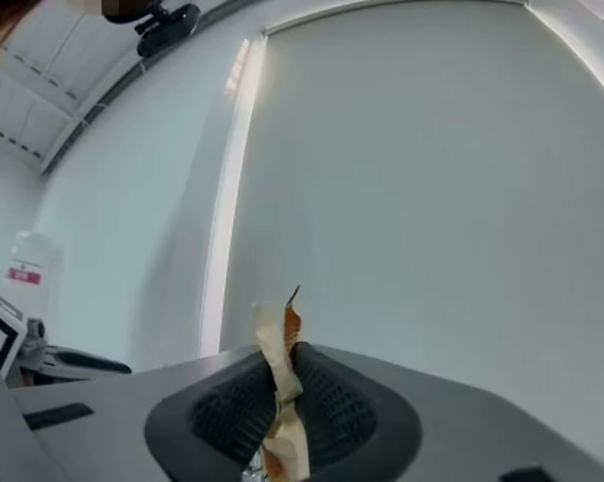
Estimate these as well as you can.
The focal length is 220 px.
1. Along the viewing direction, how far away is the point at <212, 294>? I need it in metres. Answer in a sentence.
The estimated depth of the point at <212, 294> from the camera is 0.535 m.
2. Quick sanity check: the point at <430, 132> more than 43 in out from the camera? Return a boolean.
false
